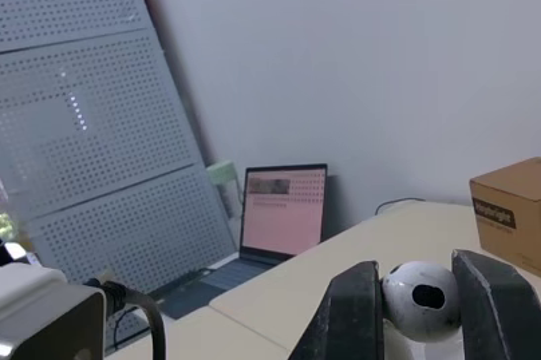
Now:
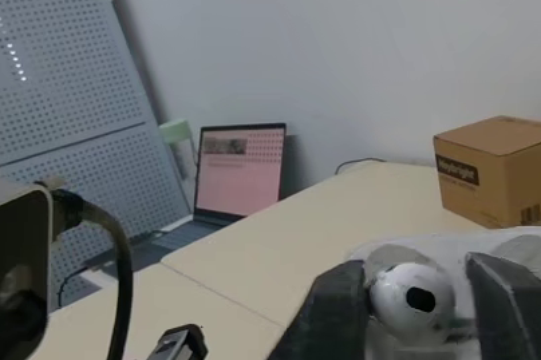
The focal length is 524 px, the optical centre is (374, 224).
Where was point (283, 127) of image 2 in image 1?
[324, 168]
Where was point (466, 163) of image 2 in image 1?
[503, 207]
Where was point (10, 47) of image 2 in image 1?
[72, 100]
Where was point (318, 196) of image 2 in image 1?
[358, 237]
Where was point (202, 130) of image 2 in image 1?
[247, 171]
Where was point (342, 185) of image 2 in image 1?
[381, 226]
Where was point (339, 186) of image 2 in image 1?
[379, 227]
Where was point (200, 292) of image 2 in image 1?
[246, 335]
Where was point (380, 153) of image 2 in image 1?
[419, 192]
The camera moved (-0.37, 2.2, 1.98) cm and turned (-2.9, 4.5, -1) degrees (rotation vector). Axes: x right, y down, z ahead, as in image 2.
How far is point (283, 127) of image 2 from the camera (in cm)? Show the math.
Same point in image 1: (324, 168)
Lens distortion: small
Corrected for the turn = (324, 168) rotated by (2.9, -4.5, 1) degrees = (283, 139)
Disparity in y = 139 - 127 = 12 px
Pixels from centre = 139 - 224 = -85 px
Depth = (focal length * move down - pixels from centre * move ahead) / disparity = (524 * 2.2 - (-85) * 1.98) / 12 = (1152.8 - (-168.3)) / 12 = 1321.1 / 12 = 110.1 cm
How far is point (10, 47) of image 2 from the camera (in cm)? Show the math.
Same point in image 1: (72, 100)
Lens distortion: too large to triangulate
Depth ~ 119.6 cm
